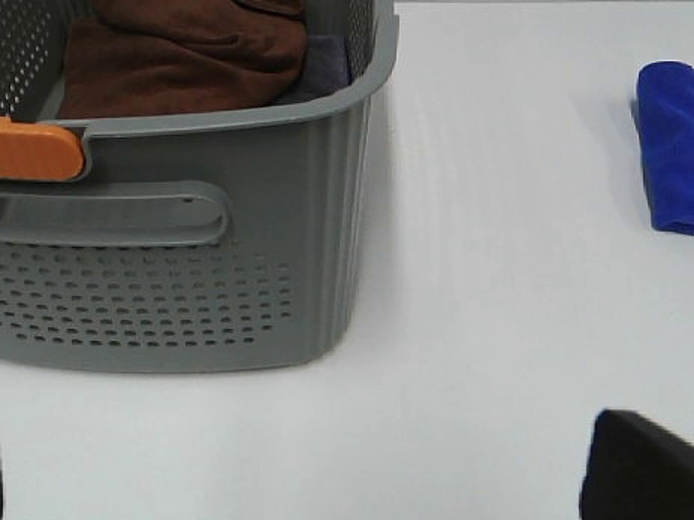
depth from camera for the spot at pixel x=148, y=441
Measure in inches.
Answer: 15.4 inches.
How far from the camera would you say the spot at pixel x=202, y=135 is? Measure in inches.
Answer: 10.6 inches.
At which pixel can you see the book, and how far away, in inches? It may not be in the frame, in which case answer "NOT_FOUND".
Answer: NOT_FOUND
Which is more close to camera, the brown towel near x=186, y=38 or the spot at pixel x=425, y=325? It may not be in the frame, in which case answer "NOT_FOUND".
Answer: The spot at pixel x=425, y=325.
